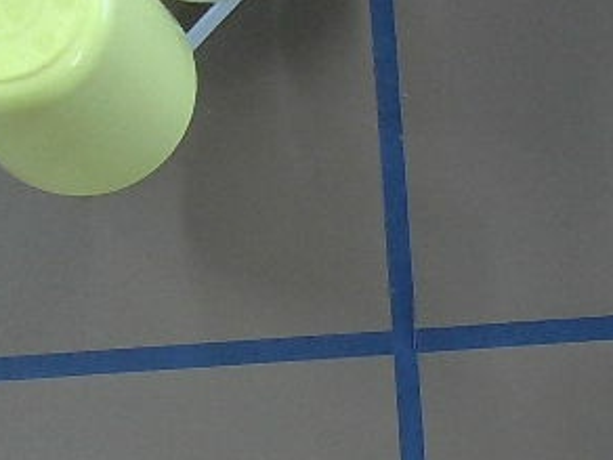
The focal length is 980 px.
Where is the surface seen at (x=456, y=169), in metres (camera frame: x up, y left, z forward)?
(0.025, -0.061, 0.400)

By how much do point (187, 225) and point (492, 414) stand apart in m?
0.146

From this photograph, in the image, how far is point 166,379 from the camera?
0.404 m

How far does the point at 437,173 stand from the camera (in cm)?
40.0

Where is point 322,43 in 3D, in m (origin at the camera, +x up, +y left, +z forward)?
(0.076, -0.007, 0.412)

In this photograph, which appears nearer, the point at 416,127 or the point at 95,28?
the point at 95,28

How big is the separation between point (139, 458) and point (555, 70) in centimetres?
23.2

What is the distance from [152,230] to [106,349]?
52mm

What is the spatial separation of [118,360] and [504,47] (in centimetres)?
20.3

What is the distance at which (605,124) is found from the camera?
0.395 m

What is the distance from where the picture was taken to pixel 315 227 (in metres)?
0.404

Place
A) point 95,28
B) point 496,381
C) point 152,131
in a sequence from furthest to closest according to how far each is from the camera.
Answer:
point 496,381 → point 152,131 → point 95,28

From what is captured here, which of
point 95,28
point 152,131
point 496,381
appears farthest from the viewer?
point 496,381

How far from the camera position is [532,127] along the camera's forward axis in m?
0.398

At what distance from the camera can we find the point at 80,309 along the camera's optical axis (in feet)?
1.347

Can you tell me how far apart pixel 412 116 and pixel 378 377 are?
0.107 m

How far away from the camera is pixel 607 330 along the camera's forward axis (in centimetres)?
38.5

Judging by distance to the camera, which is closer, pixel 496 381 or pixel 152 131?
pixel 152 131

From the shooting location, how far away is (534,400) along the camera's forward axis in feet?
1.265

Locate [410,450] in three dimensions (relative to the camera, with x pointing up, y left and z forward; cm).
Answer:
(-8.9, -4.2, 38.9)

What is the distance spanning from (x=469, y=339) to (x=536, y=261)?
0.138 ft

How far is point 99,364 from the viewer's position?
407 millimetres
